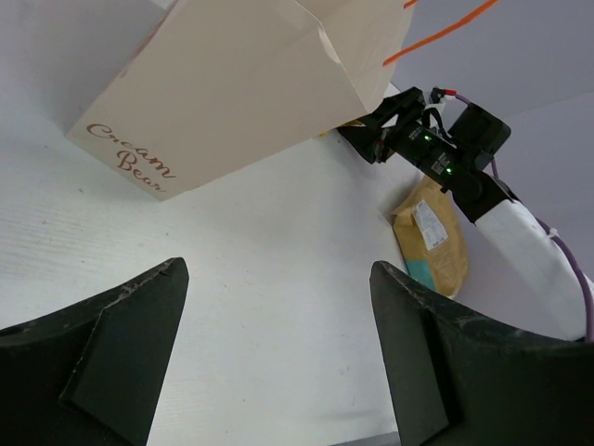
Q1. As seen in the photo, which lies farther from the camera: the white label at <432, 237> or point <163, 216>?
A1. The white label at <432, 237> is the farther one.

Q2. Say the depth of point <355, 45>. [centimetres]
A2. Around 28.7 cm.

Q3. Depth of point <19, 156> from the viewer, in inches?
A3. It's roughly 12.4 in from the lens.

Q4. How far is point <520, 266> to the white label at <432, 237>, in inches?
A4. About 9.2 in apart.

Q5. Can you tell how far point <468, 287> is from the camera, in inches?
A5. Its depth is about 33.2 in.

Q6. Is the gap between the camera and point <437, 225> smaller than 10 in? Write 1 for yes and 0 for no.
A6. 0

